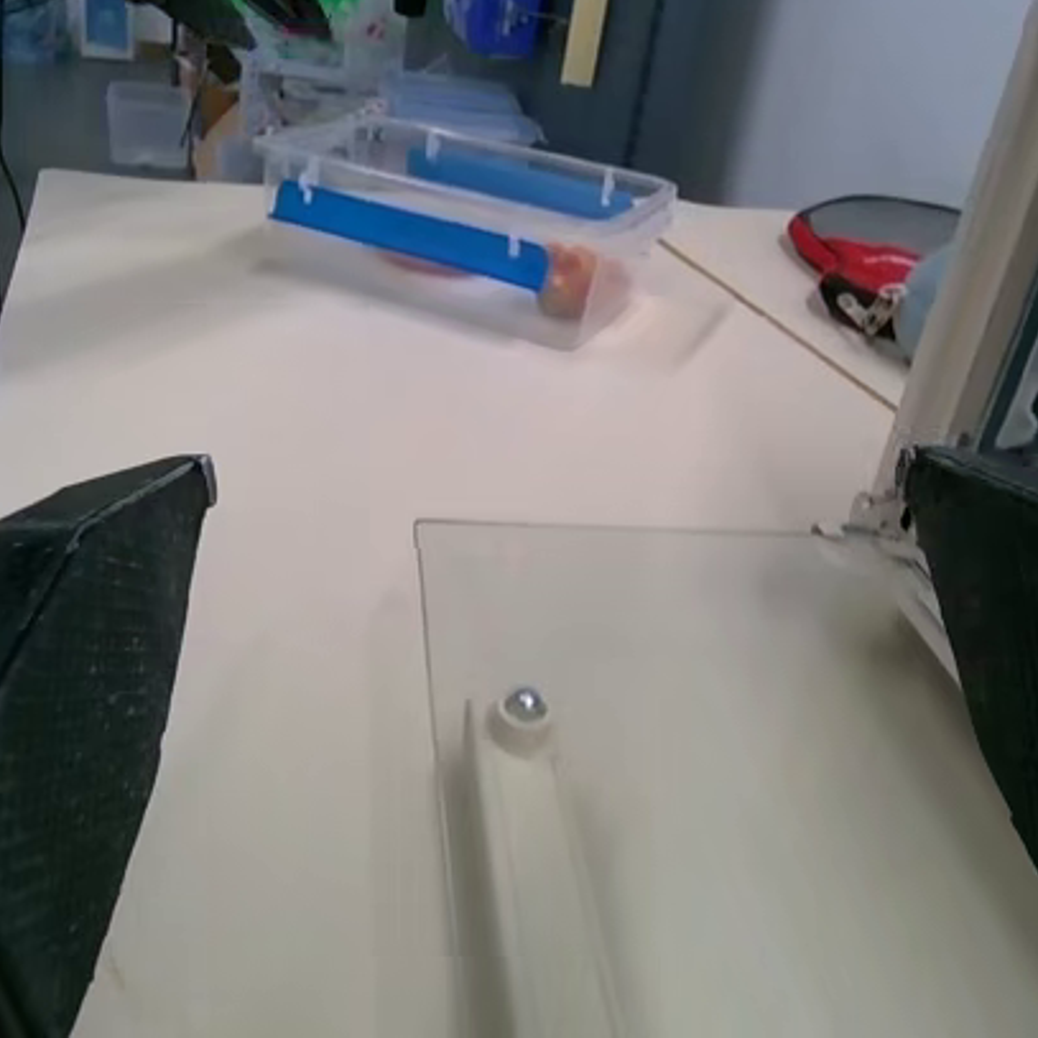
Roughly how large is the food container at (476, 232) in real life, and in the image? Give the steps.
Actual size ≈ 18.6 cm
Edges: (274, 186), (640, 270)
Size in the image = √((640 - 274)² + (270 - 186)²) = 376 px
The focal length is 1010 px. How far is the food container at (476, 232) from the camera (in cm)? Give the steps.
Depth = focal length × actual size / size in the image = 1010 × 18.6 / 376 = 50.0 cm
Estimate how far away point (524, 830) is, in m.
0.208
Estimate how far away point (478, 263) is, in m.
0.461
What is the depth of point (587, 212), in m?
0.563
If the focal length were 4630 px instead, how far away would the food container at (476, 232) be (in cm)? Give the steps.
Depth = focal length × actual size / size in the image = 4630 × 18.6 / 376 = 229.0 cm
